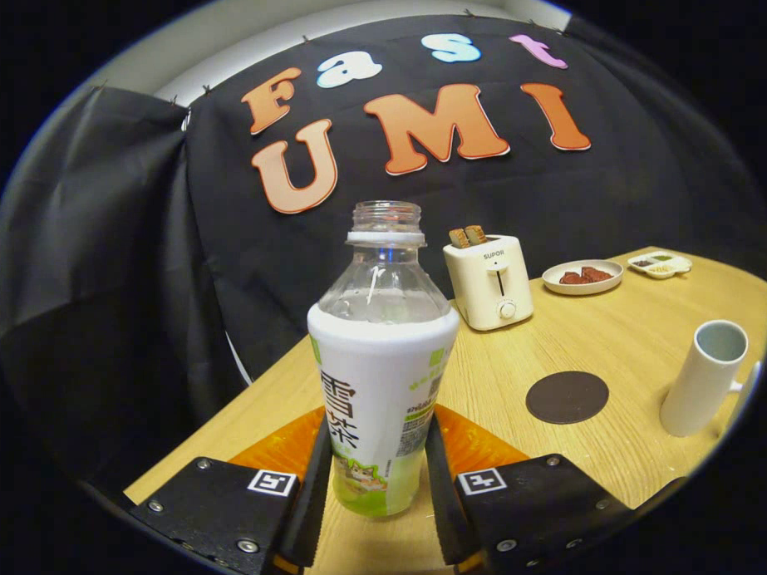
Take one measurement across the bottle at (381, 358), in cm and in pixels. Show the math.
Real size ≈ 4.8 cm
Edge pixels: (318, 370), (453, 345)
Size in the image = √((453 − 318)² + (370 − 345)²) = 137 px
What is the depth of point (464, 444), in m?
0.095
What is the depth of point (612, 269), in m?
0.430
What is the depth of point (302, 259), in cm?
75.2
